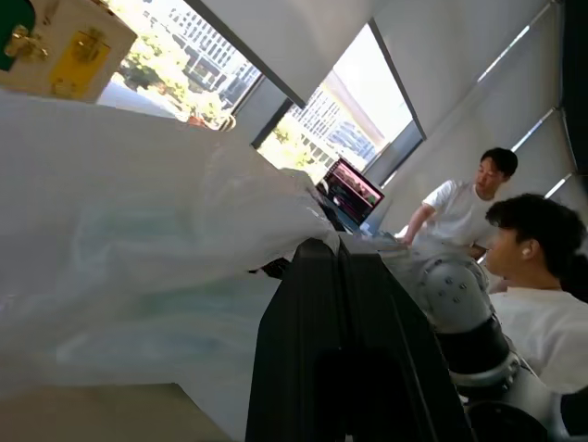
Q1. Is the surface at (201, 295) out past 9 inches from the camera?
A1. nope

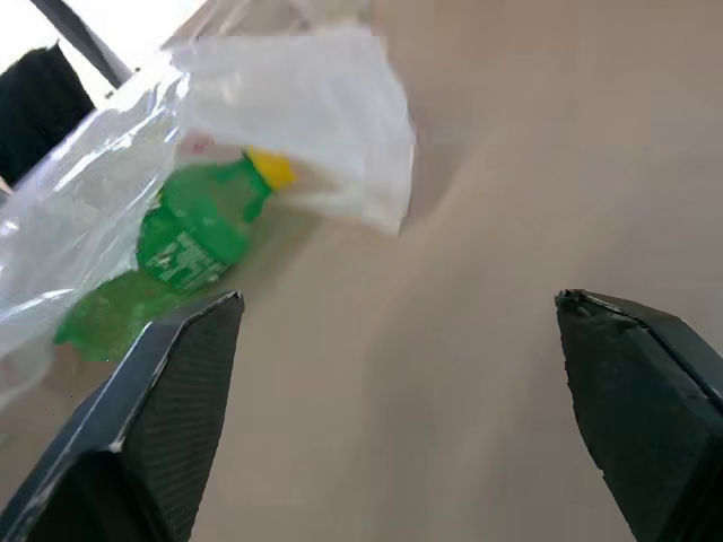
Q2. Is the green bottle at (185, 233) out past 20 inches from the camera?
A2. nope

